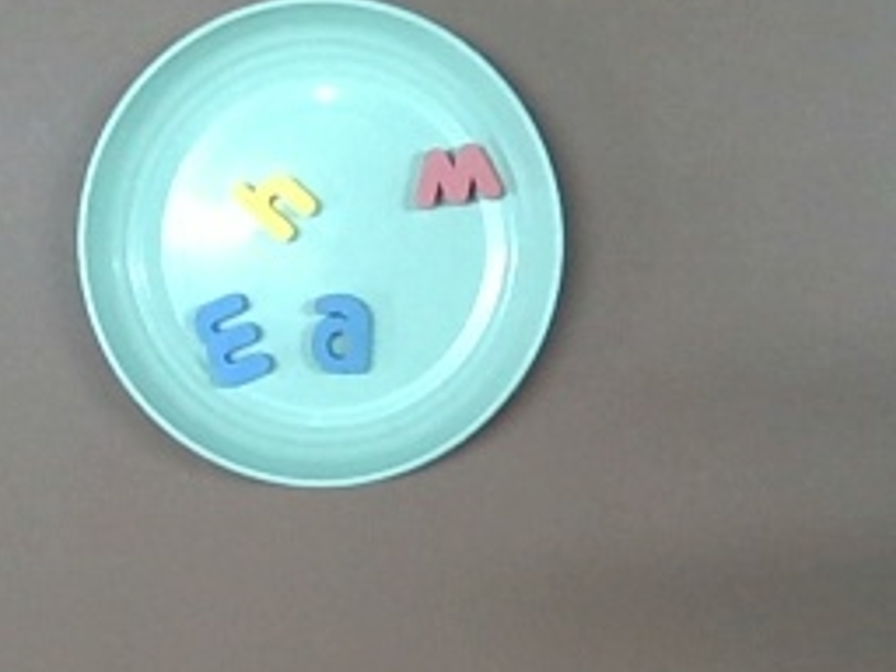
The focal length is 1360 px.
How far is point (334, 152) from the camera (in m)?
0.571
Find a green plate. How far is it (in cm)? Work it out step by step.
Position in the image: (390, 411)
Edge pixels: (78, 243), (565, 243)
Apparent span = 565 - 78 = 487 px
Physical span ≈ 20.1 cm
Distance from the camera = focal length · physical span / apparent span = 1360 · 20.1 / 487 = 56.1 cm
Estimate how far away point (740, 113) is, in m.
0.567
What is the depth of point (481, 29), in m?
0.566
